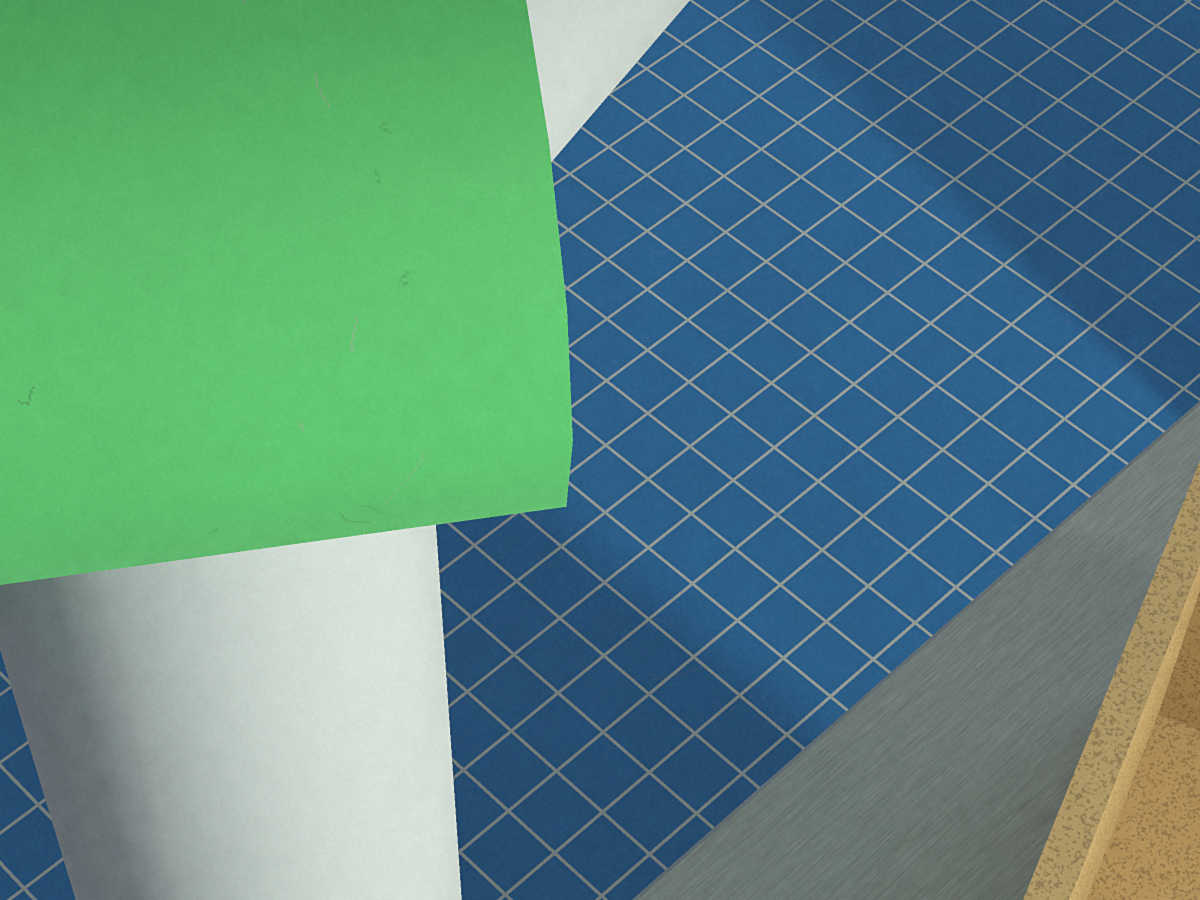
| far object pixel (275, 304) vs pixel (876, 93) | Pixel (876, 93) |
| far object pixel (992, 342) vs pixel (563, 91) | Pixel (992, 342) |
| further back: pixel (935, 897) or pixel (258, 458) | Pixel (935, 897) |
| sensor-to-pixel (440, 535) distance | 68.5 inches |
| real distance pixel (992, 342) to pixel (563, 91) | 58.1 inches |
